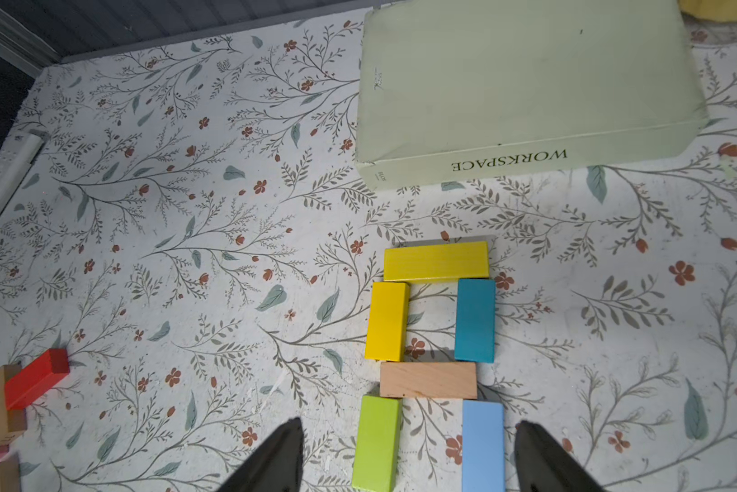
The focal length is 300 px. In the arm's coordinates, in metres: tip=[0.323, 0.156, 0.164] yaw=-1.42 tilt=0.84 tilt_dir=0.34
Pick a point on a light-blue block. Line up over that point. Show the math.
Light-blue block: pixel (483, 454)
Where the gripper would land: (455, 408)
Offset right in the picture: about 0.019 m
Offset up in the picture: about -0.026 m
Picture right, in the arm's axes = (cos(yaw), sin(yaw)) = (cos(-1.42), sin(-1.42)) = (0.150, -0.989)
Picture up, in the arm's axes = (-sin(yaw), cos(yaw)) = (0.989, 0.150)
Move = offset right * picture right + offset up * picture up = 0.019 * (0.150, -0.989) + (-0.026) * (0.989, 0.150) = (-0.023, -0.023) m
Target = tip + move = (0.323, 0.156) + (-0.023, -0.023) = (0.300, 0.133) m
Length of the move = sqrt((-0.023)^2 + (-0.023)^2) = 0.033 m
Already lined up (within 0.02 m)? 0.033 >= 0.02, so no
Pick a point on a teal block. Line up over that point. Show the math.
Teal block: pixel (474, 319)
Where the gripper would land: (455, 408)
Offset right in the picture: about 0.019 m
Offset up in the picture: about 0.062 m
Picture right, in the arm's axes = (cos(yaw), sin(yaw)) = (cos(-1.42), sin(-1.42)) = (0.150, -0.989)
Picture up, in the arm's axes = (-sin(yaw), cos(yaw)) = (0.989, 0.150)
Move = offset right * picture right + offset up * picture up = 0.019 * (0.150, -0.989) + 0.062 * (0.989, 0.150) = (0.064, -0.009) m
Target = tip + move = (0.323, 0.156) + (0.064, -0.009) = (0.387, 0.147) m
Length of the move = sqrt(0.064^2 + (-0.009)^2) = 0.065 m
Already lined up (within 0.02 m)? 0.065 >= 0.02, so no
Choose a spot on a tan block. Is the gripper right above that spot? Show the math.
Tan block: pixel (427, 380)
Where the gripper would land: (455, 408)
Offset right in the picture: about -0.019 m
Offset up in the picture: about 0.019 m
Picture right, in the arm's axes = (cos(yaw), sin(yaw)) = (cos(-1.42), sin(-1.42)) = (0.150, -0.989)
Picture up, in the arm's axes = (-sin(yaw), cos(yaw)) = (0.989, 0.150)
Move = offset right * picture right + offset up * picture up = -0.019 * (0.150, -0.989) + 0.019 * (0.989, 0.150) = (0.016, 0.022) m
Target = tip + move = (0.323, 0.156) + (0.016, 0.022) = (0.339, 0.178) m
Length of the move = sqrt(0.016^2 + 0.022^2) = 0.027 m
Lined up (within 0.02 m)? 0.027 >= 0.02, so no
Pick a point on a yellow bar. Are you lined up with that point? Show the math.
Yellow bar: pixel (436, 260)
Where the gripper would land: (455, 408)
Offset right in the picture: about -0.011 m
Offset up in the picture: about 0.110 m
Picture right, in the arm's axes = (cos(yaw), sin(yaw)) = (cos(-1.42), sin(-1.42)) = (0.150, -0.989)
Picture up, in the arm's axes = (-sin(yaw), cos(yaw)) = (0.989, 0.150)
Move = offset right * picture right + offset up * picture up = -0.011 * (0.150, -0.989) + 0.110 * (0.989, 0.150) = (0.107, 0.027) m
Target = tip + move = (0.323, 0.156) + (0.107, 0.027) = (0.430, 0.183) m
Length of the move = sqrt(0.107^2 + 0.027^2) = 0.110 m
Lined up (within 0.02 m)? 0.110 >= 0.02, so no
